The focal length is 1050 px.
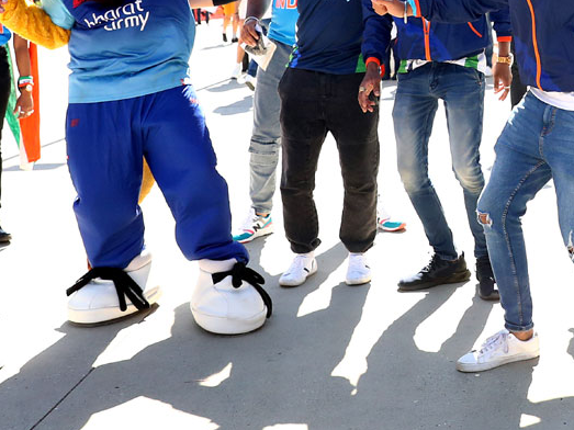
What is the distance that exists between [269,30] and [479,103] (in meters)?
1.68

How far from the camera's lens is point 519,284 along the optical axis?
395 centimetres

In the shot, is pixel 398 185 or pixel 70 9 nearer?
pixel 70 9

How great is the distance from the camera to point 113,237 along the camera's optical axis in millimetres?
4752

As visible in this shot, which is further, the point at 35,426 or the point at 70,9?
the point at 70,9

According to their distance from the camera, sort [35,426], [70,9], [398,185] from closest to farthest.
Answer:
1. [35,426]
2. [70,9]
3. [398,185]

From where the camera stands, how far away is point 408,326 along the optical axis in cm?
454

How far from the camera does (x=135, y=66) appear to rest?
4506 mm

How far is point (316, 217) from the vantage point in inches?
206

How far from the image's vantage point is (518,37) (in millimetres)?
3811

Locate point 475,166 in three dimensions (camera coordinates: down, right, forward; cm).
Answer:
(-23, 88, 484)

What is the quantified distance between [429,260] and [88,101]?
1810mm

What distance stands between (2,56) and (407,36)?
2523mm

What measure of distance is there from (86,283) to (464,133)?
1819 mm

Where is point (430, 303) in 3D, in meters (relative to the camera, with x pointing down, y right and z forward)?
(0.41, 0.66, 4.83)

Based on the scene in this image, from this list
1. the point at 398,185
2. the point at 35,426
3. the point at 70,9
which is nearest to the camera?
the point at 35,426

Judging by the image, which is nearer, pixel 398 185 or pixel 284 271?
pixel 284 271

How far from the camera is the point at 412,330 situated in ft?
14.7

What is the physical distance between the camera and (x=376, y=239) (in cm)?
601

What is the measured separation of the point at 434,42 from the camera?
15.3 ft

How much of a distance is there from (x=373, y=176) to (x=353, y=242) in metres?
0.34

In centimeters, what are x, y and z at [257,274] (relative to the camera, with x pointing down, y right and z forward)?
(26, -13, 470)

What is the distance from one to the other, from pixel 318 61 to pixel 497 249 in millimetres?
1490
